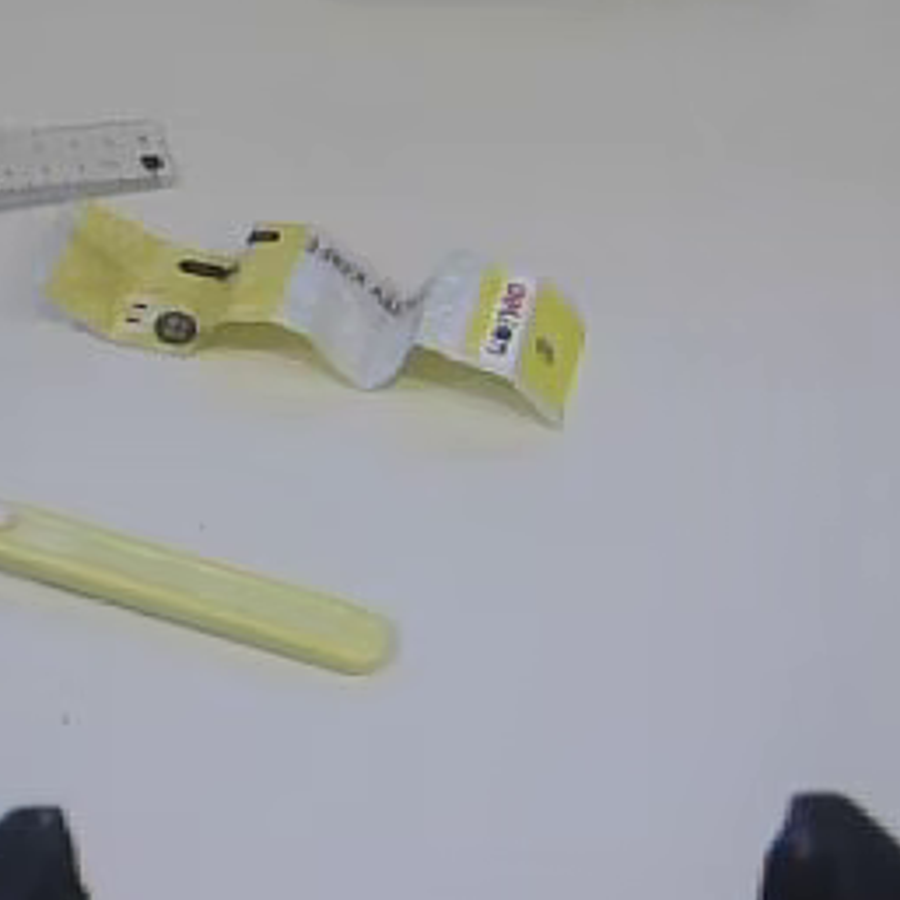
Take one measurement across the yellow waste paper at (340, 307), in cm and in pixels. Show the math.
Actual size ≈ 14.0 cm
Endpoints: (59, 257), (583, 351)
Size in the image = √((583 − 59)² + (351 − 257)²) = 532 px
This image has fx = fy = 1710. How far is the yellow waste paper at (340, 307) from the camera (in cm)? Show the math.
Distance from the camera = focal length × actual size ÷ size in the image = 1710 × 14.0 ÷ 532 = 45.0 cm
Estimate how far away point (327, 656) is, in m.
0.383
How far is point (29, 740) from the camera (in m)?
0.373
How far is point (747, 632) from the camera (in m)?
0.398
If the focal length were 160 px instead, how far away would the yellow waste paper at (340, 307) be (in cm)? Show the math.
Distance from the camera = focal length × actual size ÷ size in the image = 160 × 14.0 ÷ 532 = 4.2 cm
